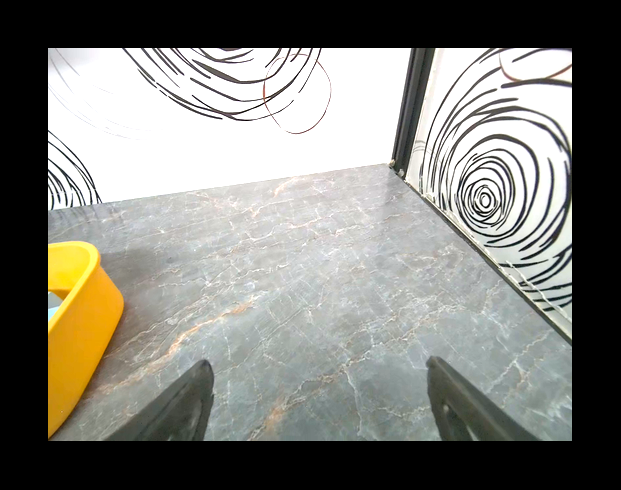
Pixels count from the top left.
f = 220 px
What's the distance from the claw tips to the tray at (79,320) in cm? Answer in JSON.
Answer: {"answer_cm": 20.0}
